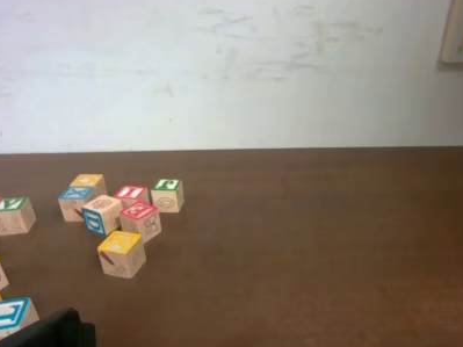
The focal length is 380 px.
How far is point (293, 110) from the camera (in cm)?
60.6
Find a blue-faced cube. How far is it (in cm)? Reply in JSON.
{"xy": [9, 315], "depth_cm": 27.8}
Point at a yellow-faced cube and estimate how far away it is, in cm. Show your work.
Location: (121, 248)
Opposite edges: (115, 231), (128, 278)
Size in the image = sqrt((128 - 115)**2 + (278 - 231)**2) = 49 px
Real size ~ 4.7 cm
Distance from the camera = focal length * real size / size in the image = 380 * 4.7 / 49 = 36.4 cm
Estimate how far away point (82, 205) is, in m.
0.43
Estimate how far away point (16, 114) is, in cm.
57.1
